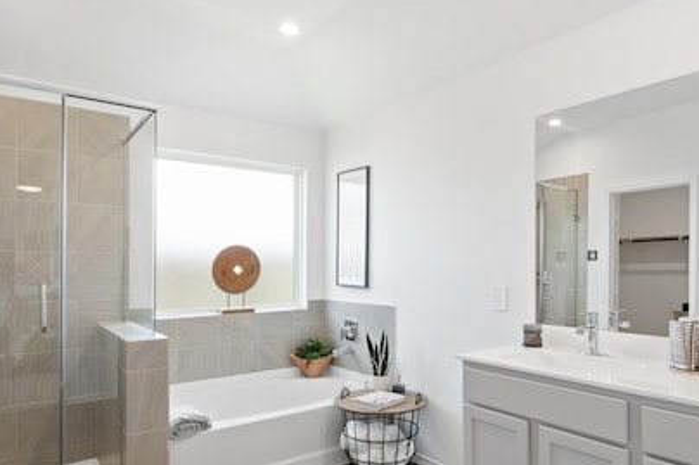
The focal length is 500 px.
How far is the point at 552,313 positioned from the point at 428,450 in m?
1.28

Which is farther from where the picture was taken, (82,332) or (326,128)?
(326,128)

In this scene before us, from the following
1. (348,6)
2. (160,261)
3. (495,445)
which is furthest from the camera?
(160,261)

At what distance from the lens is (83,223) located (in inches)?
122

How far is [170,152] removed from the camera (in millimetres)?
3621

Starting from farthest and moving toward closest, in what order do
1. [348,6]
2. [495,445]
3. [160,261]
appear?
[160,261]
[348,6]
[495,445]

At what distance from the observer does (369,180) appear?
3.65 meters

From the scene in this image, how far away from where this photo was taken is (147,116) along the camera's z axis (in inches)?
115

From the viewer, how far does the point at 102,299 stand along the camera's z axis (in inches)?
123

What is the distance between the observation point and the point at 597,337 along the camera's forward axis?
2.16m

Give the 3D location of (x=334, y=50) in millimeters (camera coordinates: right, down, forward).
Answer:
(-71, -1099, 3252)

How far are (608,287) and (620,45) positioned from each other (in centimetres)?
106

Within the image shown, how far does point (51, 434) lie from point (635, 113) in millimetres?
3424

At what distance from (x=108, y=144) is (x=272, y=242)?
132 cm

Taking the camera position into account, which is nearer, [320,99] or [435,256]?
[435,256]

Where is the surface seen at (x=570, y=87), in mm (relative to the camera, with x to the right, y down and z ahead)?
(1056, -684, 2379)

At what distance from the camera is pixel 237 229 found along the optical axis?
3.93 m

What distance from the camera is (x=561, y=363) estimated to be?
2.07 meters

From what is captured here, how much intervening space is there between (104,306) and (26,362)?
478 mm

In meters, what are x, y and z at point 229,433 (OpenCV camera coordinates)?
(-0.65, 1.11, 2.77)

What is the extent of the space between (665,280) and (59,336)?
118 inches

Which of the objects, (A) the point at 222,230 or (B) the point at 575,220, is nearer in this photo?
(B) the point at 575,220

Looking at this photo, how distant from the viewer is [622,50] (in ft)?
7.12
